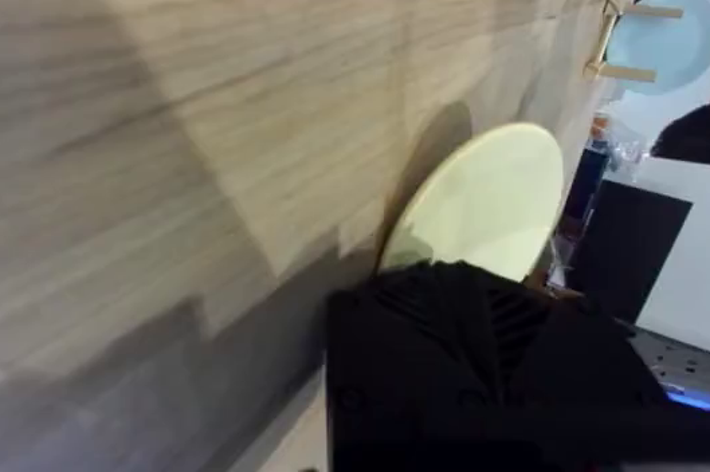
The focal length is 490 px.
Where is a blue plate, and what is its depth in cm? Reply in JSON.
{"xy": [670, 44], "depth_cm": 57.2}
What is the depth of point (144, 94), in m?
0.08
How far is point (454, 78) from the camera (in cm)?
19.7
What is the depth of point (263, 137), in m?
0.11
